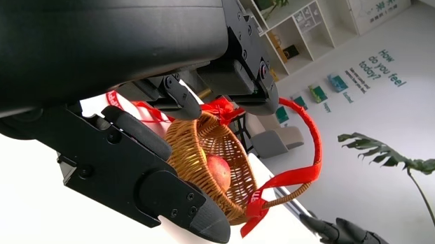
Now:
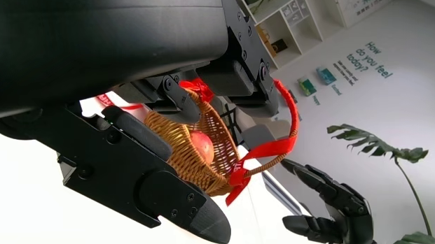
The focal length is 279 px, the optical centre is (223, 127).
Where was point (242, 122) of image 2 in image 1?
[251, 128]
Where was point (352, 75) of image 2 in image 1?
[364, 83]
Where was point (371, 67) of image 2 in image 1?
[384, 75]
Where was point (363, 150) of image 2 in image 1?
[374, 160]
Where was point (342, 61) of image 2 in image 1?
[354, 68]
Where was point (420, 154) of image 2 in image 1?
[434, 166]
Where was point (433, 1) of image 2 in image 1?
out of view
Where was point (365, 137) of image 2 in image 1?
[377, 146]
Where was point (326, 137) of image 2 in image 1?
[337, 145]
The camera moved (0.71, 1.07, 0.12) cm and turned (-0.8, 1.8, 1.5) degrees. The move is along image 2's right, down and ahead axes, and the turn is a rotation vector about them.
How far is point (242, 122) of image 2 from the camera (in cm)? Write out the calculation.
Match in image 1: (251, 128)
Lens distortion: small
Without the rotation = (251, 128) rotated by (0.8, -1.8, -1.5) degrees = (242, 123)
Parallax in y = 123 - 122 = 1 px, too small to triangulate
Depth by eye ≈ 306.1 cm
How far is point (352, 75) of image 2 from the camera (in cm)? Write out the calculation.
Match in image 1: (364, 83)
Lens distortion: small
Without the rotation = (364, 83) rotated by (0.8, -1.8, -1.5) degrees = (352, 76)
Parallax in y = 76 - 75 = 1 px, too small to triangulate
Depth by eye ≈ 327.2 cm
